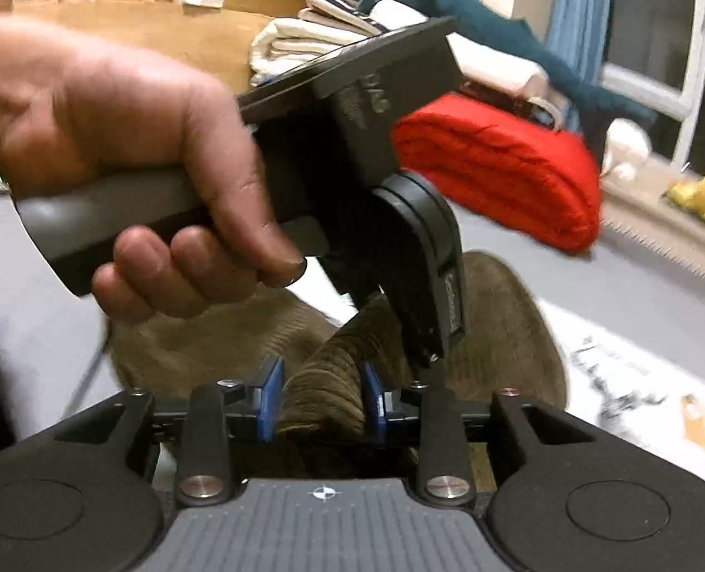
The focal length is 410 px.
The range from the camera to the spot at pixel <359, 152> is 14.5 cm.
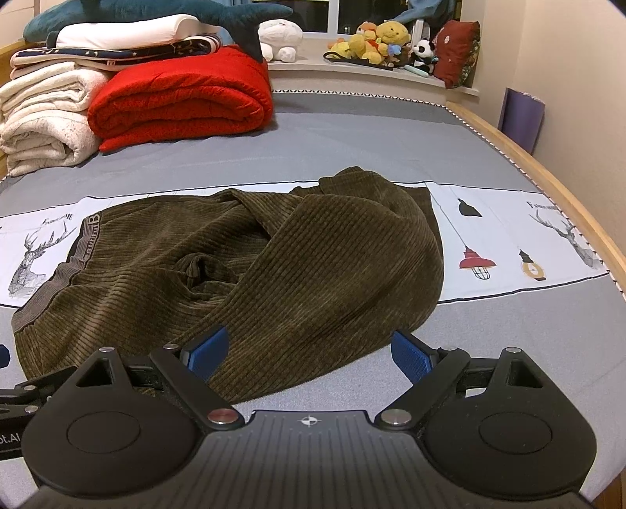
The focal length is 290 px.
The range from the camera to the spot at pixel <187, 406> is 6.2 cm.
